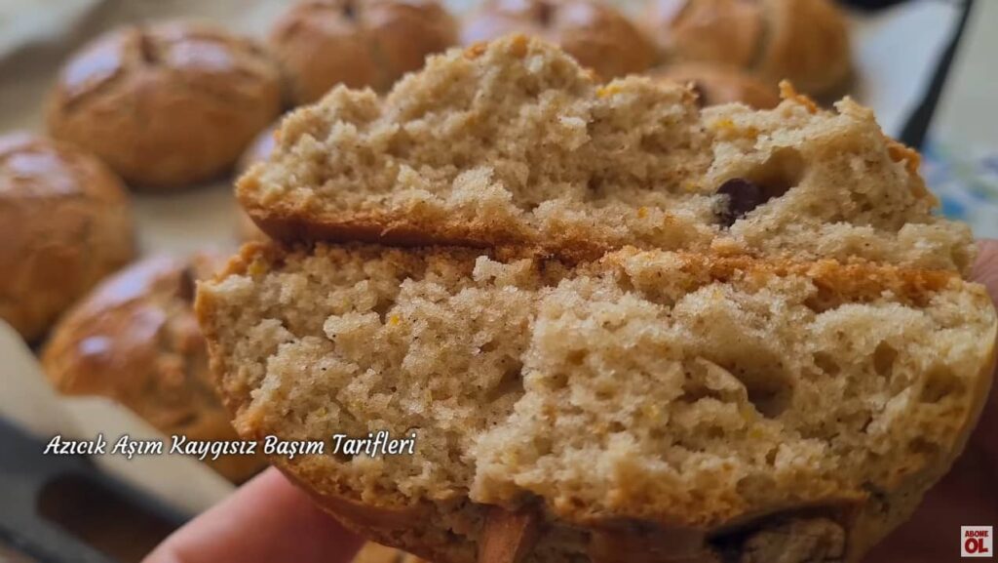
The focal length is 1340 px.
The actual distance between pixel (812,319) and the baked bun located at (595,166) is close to 3.4 cm.
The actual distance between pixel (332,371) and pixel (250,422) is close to 1.2 cm.
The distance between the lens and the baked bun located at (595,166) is 17.1 cm.
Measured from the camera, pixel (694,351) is 15.4 cm away.
